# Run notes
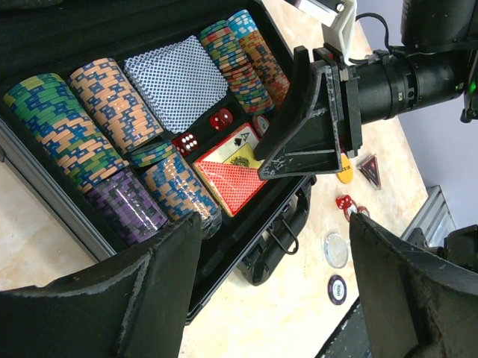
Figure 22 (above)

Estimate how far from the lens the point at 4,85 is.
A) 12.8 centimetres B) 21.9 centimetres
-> B) 21.9 centimetres
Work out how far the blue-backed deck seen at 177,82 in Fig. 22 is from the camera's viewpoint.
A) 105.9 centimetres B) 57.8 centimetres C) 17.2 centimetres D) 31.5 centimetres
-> D) 31.5 centimetres
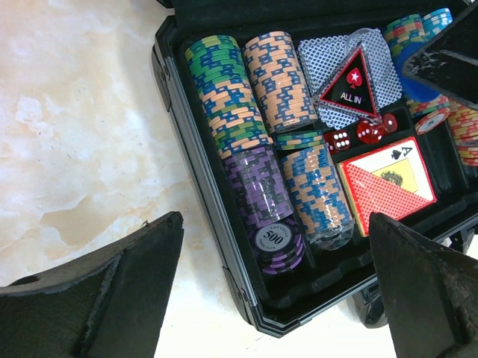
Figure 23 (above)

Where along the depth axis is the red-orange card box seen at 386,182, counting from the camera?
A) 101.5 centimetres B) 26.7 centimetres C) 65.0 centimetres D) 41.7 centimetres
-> B) 26.7 centimetres
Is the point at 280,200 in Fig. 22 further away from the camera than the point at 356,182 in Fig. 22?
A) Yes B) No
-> B) No
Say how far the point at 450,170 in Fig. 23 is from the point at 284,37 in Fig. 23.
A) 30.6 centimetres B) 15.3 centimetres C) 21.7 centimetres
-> C) 21.7 centimetres
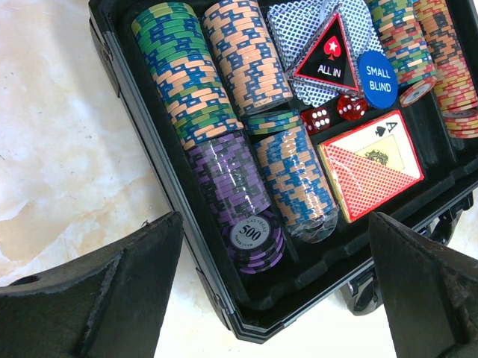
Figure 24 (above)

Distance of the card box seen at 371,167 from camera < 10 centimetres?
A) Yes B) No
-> B) No
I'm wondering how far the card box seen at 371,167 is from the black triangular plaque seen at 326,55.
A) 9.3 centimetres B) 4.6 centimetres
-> A) 9.3 centimetres
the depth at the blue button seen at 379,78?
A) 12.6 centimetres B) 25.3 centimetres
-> B) 25.3 centimetres
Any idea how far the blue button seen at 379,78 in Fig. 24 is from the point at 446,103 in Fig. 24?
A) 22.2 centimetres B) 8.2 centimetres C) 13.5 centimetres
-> B) 8.2 centimetres
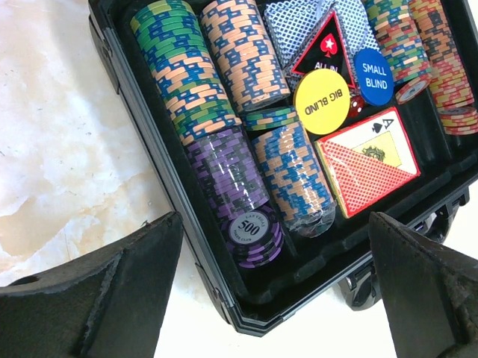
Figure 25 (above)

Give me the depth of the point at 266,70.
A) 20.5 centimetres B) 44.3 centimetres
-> A) 20.5 centimetres
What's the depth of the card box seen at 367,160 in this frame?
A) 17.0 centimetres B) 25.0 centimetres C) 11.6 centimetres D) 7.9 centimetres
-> B) 25.0 centimetres
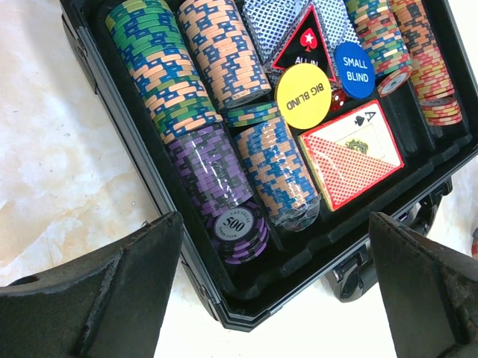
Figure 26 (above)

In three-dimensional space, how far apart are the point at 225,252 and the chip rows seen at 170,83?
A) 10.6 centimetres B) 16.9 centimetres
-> A) 10.6 centimetres
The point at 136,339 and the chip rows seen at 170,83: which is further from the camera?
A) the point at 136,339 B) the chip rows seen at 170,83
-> B) the chip rows seen at 170,83
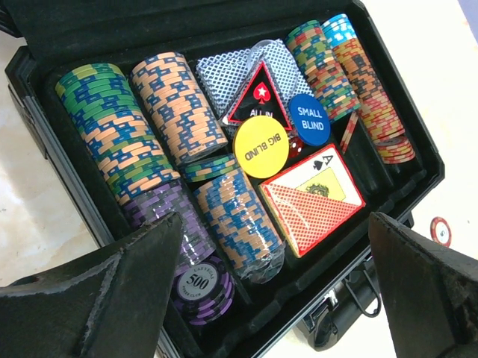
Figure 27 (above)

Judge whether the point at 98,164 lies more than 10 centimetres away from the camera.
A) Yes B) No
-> A) Yes
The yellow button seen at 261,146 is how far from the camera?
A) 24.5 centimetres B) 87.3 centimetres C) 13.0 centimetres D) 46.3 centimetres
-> A) 24.5 centimetres
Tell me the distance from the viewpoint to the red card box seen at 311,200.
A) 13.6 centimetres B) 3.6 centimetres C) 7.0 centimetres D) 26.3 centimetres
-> D) 26.3 centimetres
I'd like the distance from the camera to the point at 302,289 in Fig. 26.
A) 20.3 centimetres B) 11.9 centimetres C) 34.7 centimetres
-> A) 20.3 centimetres
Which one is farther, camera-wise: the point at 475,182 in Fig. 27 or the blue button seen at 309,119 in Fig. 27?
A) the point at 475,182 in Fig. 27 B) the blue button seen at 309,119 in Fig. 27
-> A) the point at 475,182 in Fig. 27
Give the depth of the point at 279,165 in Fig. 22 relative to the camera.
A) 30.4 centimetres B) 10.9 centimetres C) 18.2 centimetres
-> A) 30.4 centimetres
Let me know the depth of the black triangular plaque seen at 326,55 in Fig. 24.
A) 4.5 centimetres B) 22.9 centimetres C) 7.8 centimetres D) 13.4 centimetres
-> B) 22.9 centimetres
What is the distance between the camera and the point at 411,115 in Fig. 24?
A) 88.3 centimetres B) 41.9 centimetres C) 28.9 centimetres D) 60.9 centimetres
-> C) 28.9 centimetres
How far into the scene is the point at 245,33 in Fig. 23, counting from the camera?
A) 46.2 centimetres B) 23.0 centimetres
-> B) 23.0 centimetres
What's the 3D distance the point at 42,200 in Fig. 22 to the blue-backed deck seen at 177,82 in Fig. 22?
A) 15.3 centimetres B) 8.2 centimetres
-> A) 15.3 centimetres
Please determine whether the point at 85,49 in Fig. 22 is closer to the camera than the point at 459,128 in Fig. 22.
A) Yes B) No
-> A) Yes
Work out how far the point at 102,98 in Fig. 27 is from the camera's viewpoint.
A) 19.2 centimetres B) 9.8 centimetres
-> A) 19.2 centimetres
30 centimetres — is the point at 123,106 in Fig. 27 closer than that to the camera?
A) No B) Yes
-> B) Yes
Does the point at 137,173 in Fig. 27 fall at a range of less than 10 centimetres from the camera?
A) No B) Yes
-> A) No
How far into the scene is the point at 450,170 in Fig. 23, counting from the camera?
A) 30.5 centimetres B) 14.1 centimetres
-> A) 30.5 centimetres
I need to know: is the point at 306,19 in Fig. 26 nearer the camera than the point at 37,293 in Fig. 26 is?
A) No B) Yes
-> A) No
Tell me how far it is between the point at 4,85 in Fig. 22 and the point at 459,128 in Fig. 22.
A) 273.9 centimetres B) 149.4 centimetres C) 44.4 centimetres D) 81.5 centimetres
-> D) 81.5 centimetres
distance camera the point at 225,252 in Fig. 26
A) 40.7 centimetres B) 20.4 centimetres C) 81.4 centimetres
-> B) 20.4 centimetres
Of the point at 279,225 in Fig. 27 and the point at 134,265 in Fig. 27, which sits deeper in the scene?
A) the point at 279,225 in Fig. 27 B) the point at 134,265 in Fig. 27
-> A) the point at 279,225 in Fig. 27
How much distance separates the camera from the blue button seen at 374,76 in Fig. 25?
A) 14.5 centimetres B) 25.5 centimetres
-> B) 25.5 centimetres
